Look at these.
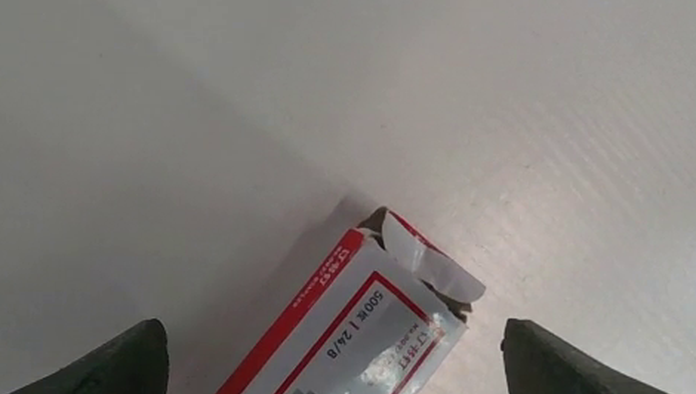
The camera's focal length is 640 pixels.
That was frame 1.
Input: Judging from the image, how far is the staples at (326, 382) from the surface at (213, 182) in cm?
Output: 5.4
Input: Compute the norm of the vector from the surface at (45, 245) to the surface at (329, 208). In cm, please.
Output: 6.7
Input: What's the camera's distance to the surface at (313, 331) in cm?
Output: 14.8
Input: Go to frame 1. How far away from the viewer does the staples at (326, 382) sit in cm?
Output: 14.6
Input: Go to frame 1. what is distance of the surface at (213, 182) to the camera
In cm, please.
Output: 15.4
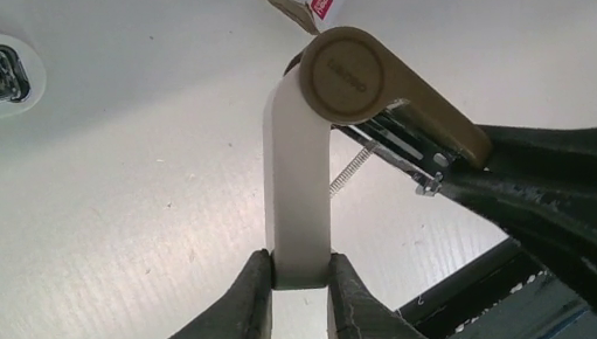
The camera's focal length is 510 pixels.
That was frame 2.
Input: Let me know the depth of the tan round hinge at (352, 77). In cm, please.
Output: 13.5
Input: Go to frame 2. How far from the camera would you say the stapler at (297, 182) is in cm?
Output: 13.5
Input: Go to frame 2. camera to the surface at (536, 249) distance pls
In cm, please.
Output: 15.3
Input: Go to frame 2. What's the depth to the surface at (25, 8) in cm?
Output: 18.2
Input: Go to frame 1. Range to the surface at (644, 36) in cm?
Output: 19.7
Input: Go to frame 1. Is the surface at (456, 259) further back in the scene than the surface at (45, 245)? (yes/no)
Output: Yes
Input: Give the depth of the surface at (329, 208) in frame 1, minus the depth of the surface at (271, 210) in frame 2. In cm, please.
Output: 2.8
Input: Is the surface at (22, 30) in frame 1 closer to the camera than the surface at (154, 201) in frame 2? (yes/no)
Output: Yes
